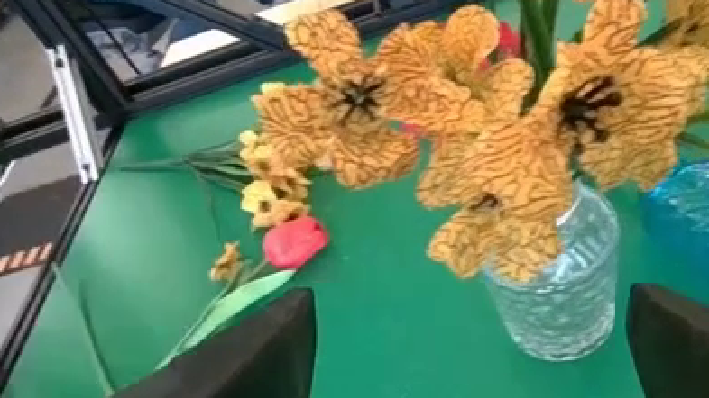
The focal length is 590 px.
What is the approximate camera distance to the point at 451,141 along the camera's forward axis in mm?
115

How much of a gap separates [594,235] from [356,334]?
6.89 inches

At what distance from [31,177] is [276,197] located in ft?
8.980

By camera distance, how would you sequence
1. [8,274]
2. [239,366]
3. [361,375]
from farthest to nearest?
1. [8,274]
2. [361,375]
3. [239,366]

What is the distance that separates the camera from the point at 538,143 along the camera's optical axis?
97 mm

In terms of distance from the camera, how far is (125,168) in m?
0.649

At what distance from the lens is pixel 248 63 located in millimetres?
694

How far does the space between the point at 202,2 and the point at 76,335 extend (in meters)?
0.372

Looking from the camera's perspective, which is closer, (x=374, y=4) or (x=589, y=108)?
(x=589, y=108)

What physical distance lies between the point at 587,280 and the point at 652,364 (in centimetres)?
17.4

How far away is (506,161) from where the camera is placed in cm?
10.0

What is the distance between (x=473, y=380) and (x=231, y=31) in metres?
0.498

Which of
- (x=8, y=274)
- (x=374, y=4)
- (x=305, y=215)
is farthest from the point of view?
(x=8, y=274)

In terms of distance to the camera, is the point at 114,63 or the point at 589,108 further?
the point at 114,63

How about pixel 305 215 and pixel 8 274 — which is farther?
pixel 8 274

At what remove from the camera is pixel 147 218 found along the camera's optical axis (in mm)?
564

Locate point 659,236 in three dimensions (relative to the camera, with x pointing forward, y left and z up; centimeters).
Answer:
(33.6, -18.4, -2.3)

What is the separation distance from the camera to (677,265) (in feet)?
1.051

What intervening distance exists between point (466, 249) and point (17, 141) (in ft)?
2.605

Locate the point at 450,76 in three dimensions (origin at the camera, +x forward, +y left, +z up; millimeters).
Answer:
(128, -21, 27)

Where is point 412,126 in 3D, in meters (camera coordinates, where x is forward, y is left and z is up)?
(0.105, -0.011, 0.013)

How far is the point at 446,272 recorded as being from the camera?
1.256 ft

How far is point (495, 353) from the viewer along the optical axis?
1.073 ft
